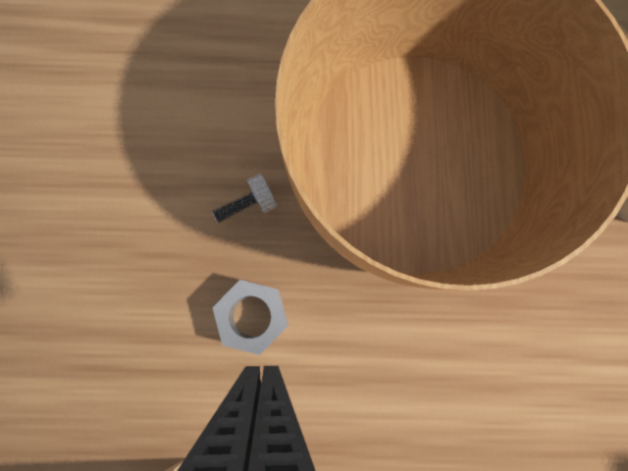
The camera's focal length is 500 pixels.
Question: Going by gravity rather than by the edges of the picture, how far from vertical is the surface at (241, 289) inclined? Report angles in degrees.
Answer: 90°.

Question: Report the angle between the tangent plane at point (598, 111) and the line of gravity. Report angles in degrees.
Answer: 2°.

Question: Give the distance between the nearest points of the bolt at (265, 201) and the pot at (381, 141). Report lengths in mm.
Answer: 14 millimetres.

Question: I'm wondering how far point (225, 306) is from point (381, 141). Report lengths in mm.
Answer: 115 millimetres.

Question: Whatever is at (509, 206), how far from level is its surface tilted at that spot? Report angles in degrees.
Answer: 0°.

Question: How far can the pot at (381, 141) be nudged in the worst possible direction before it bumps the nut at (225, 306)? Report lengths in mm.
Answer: 34 millimetres.

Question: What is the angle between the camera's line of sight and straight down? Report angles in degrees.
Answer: 7°.

